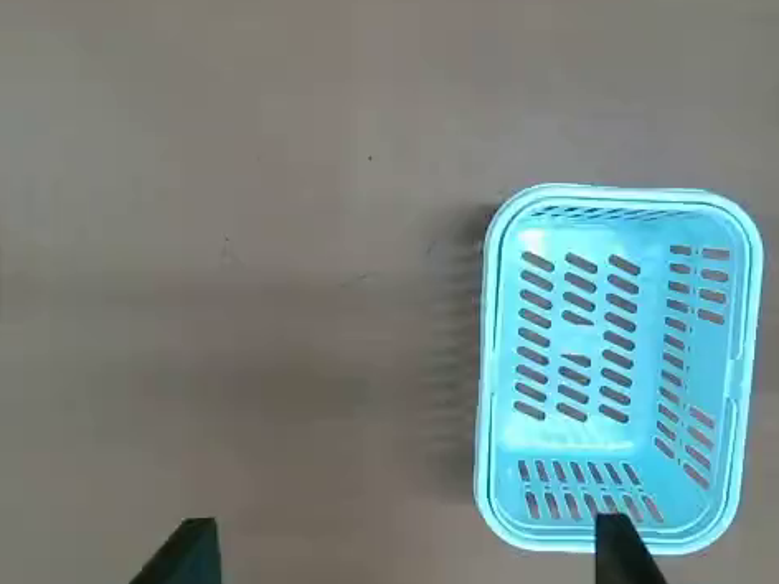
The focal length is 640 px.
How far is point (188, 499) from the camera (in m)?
0.63
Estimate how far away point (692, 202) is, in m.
0.45
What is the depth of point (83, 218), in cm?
59.9
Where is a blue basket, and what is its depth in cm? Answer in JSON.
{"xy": [623, 292], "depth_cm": 61.1}
